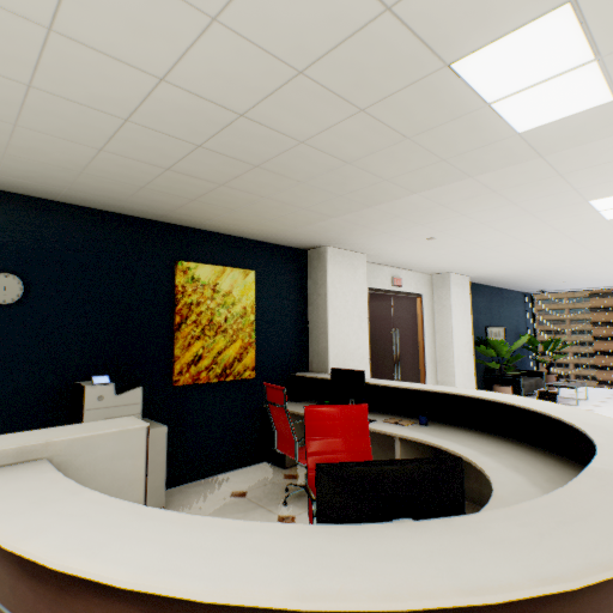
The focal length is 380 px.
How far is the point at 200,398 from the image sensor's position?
457 cm

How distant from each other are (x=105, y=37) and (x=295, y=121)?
1095 millimetres

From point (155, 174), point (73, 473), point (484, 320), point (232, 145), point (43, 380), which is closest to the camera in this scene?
point (73, 473)

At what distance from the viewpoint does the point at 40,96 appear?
1939 mm

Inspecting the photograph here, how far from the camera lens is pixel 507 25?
1.65m

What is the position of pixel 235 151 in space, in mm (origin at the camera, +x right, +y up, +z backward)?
(-515, 1113, -2663)

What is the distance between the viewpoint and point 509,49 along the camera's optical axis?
1791 millimetres

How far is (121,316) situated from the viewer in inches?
155

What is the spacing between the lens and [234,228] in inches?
183

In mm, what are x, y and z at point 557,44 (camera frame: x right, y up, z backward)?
(1129, 1189, -1779)

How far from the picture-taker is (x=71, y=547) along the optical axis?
1.05 metres

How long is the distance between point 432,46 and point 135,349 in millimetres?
3722

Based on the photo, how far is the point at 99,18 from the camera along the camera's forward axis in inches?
57.8

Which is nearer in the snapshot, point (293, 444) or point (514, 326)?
point (293, 444)

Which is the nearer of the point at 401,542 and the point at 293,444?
the point at 401,542

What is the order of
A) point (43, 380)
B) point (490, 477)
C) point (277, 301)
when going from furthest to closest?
point (277, 301) > point (43, 380) > point (490, 477)

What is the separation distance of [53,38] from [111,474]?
211 centimetres

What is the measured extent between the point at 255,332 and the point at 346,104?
3530mm

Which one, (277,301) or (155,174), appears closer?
(155,174)

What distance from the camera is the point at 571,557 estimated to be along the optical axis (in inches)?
43.4

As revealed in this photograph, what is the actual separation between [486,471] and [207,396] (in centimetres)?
305

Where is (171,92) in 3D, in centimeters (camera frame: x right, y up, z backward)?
(-73, 116, -197)

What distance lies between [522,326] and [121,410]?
12.9m
